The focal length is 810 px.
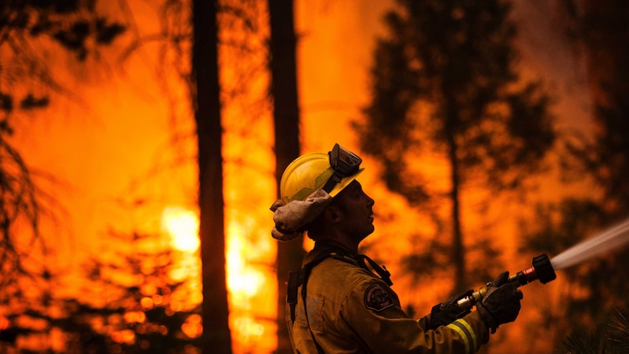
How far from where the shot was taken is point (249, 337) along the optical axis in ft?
40.1

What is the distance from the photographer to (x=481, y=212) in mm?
20363

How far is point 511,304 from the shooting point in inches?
134

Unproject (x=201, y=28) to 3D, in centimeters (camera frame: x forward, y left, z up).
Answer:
(947, 132, 174)

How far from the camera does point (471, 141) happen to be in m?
20.3

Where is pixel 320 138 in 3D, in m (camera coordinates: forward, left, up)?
(16.66, -0.13, 0.80)

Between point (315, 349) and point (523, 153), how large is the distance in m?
17.7

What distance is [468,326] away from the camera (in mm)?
3396

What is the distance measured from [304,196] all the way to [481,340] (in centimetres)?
104

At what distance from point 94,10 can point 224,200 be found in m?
3.00

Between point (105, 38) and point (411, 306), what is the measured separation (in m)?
5.22

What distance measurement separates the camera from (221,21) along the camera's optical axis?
32.0ft

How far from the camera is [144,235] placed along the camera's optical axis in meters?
10.2

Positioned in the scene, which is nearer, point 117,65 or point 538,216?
point 117,65

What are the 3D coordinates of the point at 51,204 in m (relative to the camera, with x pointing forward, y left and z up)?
(9.69, 3.15, -0.33)

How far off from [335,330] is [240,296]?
9781 mm

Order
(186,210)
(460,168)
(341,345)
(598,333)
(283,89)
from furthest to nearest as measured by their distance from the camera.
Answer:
1. (460,168)
2. (186,210)
3. (283,89)
4. (598,333)
5. (341,345)

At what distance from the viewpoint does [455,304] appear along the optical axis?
3755mm

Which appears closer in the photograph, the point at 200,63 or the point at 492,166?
the point at 200,63

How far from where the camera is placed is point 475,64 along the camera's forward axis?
20.6 metres

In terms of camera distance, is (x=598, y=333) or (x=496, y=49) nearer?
(x=598, y=333)

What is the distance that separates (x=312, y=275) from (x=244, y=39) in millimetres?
6622

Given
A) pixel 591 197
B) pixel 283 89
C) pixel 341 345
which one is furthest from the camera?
pixel 591 197
